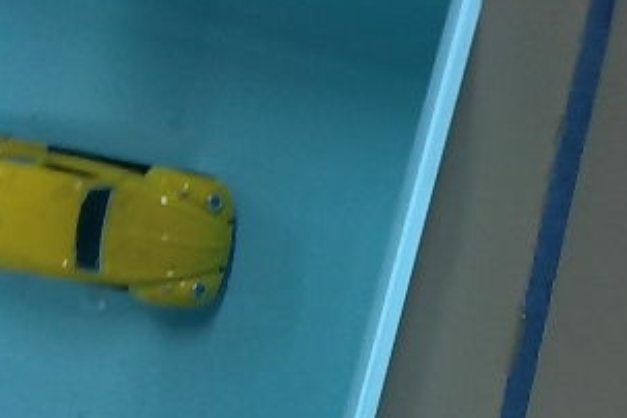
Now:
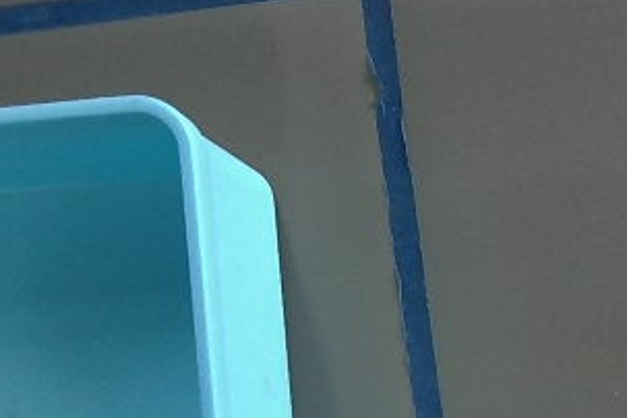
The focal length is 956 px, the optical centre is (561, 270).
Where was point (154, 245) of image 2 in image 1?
[355, 12]
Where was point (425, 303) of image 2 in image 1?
[582, 153]
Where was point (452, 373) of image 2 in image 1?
[583, 226]
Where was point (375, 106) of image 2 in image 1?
out of view
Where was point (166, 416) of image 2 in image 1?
[313, 174]
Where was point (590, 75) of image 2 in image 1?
out of view
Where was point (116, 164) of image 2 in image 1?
out of view
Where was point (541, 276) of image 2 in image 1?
out of view
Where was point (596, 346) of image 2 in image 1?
out of view
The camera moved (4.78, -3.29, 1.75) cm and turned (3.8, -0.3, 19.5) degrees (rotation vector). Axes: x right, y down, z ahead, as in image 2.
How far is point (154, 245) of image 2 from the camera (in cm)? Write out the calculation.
Same point in image 1: (355, 12)
Lens distortion: small
Without the rotation = (355, 12) rotated by (-3.8, 0.3, -19.5) degrees = (300, 159)
Shift in x = 300 − 154 = 146 px
Pixels from centre = 300 − 561 = -261 px
Depth = (focal length × move right − pixels from centre × move ahead) / shift = (956 × 4.78 − (-261) × 1.75) / 146 = (4569.68 − (-456.75)) / 146 = 5026.43 / 146 = 34.4 cm
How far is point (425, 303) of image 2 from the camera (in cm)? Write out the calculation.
Same point in image 1: (582, 153)
Lens distortion: small
Without the rotation = (582, 153) rotated by (-3.8, 0.3, -19.5) degrees = (557, 215)
Shift in x = 557 − 425 = 132 px
Pixels from centre = 557 − 561 = -4 px
Depth = (focal length × move right − pixels from centre × move ahead) / shift = (956 × 4.78 − (-4) × 1.75) / 132 = (4569.68 − (-7)) / 132 = 4576.68 / 132 = 34.7 cm
